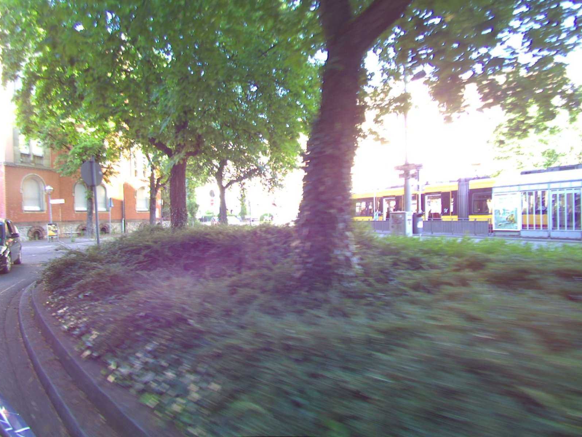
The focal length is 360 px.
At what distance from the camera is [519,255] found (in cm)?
487

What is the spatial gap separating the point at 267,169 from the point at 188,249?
15743 mm

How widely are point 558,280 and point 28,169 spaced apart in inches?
1224

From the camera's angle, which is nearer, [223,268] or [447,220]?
[223,268]

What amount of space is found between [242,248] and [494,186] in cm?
1718

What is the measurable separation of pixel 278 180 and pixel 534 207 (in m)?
14.3

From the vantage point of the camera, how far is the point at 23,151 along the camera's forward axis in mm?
23462

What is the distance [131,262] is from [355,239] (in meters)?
4.09

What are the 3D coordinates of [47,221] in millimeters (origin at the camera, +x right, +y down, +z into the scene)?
(-18583, 193, 27198)

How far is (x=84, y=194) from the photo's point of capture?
102 ft

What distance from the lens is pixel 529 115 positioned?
301 inches

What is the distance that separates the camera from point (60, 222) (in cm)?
2827

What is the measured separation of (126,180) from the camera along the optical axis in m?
34.6

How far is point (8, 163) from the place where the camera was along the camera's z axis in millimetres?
24243

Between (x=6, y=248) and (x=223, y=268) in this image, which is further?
(x=6, y=248)

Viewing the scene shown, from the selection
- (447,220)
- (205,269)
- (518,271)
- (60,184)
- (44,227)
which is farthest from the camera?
(60,184)

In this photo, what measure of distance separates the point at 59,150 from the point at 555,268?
27406 mm

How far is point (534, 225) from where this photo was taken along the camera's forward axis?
64.1 ft

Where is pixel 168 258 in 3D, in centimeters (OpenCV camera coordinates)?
(-226, 72, 662)

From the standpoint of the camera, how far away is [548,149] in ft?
122

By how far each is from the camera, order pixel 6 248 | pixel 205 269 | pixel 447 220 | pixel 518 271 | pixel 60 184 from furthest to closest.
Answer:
pixel 60 184
pixel 447 220
pixel 6 248
pixel 205 269
pixel 518 271

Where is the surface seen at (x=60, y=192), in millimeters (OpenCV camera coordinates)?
(-18505, -2037, 28592)

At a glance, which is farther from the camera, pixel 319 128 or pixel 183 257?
pixel 183 257
